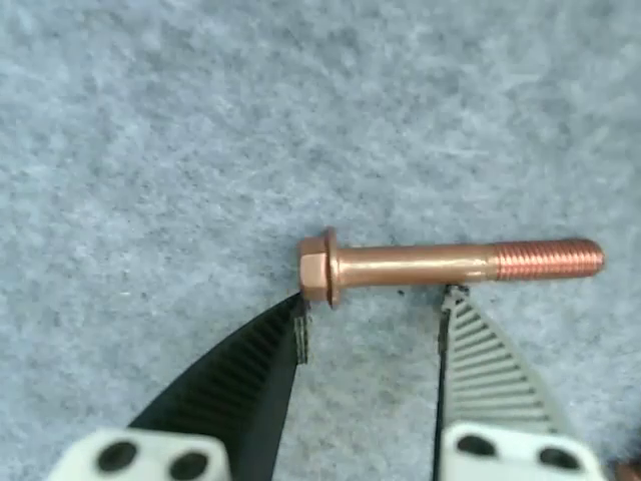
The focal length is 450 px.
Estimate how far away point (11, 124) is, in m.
0.110
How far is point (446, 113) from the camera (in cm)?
10.2
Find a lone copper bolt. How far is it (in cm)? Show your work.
Location: (452, 264)
Opposite edges: (300, 268), (603, 253)
Apparent span = sqrt((603 - 300)**2 + (268 - 253)**2) = 303 px
Actual span ~ 7.5 cm
Distance = focal length * actual span / apparent span = 450 * 7.5 / 303 = 11.1 cm
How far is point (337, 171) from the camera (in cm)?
10.9
